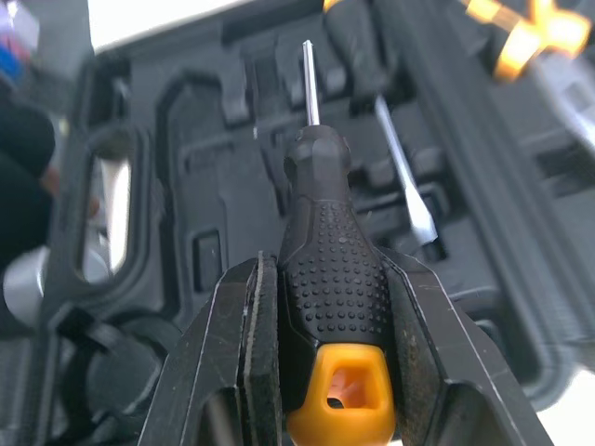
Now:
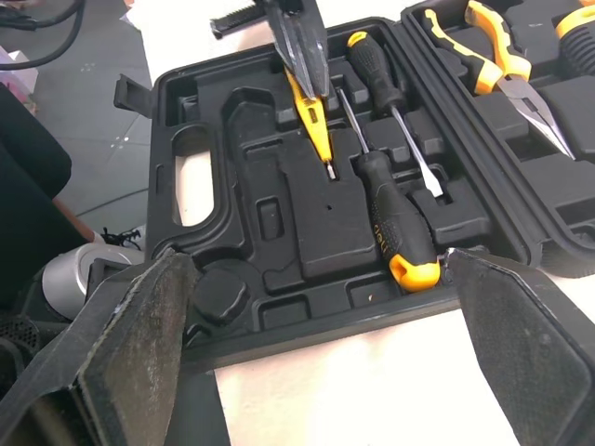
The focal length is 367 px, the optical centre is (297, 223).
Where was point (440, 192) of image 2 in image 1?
[431, 236]
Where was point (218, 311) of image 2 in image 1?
[122, 404]
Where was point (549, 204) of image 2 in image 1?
out of view
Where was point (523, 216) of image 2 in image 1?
[552, 290]
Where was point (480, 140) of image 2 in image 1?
[495, 156]
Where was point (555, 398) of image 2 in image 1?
on the gripper
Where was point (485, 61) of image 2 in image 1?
[515, 24]
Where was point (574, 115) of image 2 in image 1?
out of view
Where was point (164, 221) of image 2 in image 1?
[64, 272]
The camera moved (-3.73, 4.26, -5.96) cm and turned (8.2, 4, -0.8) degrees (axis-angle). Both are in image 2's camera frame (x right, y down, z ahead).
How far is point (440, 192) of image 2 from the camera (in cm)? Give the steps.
In image 1: (431, 236)
Lens distortion: small
Corrected for the turn = (431, 236) rotated by (-8.2, -4, 0.8) degrees = (404, 290)
Parallax in y = 290 - 192 = 98 px
Pixels from centre = 290 - 223 = 67 px
Depth = (focal length * move down - pixels from centre * move ahead) / parallax = (367 * 4.26 - 67 * (-5.96)) / 98 = (1563.42 - (-399.32)) / 98 = 1962.74 / 98 = 20.0 cm
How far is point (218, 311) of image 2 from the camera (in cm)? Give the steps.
In image 1: (122, 404)
Lens distortion: small
Corrected for the turn = (122, 404) rotated by (-8.2, -4, 0.8) degrees = (68, 481)
Parallax in y = 481 - 311 = 170 px
Pixels from centre = 481 - 223 = 258 px
Depth = (focal length * move down - pixels from centre * move ahead) / parallax = (367 * 4.26 - 258 * (-5.96)) / 170 = (1563.42 - (-1537.68)) / 170 = 3101.1 / 170 = 18.2 cm
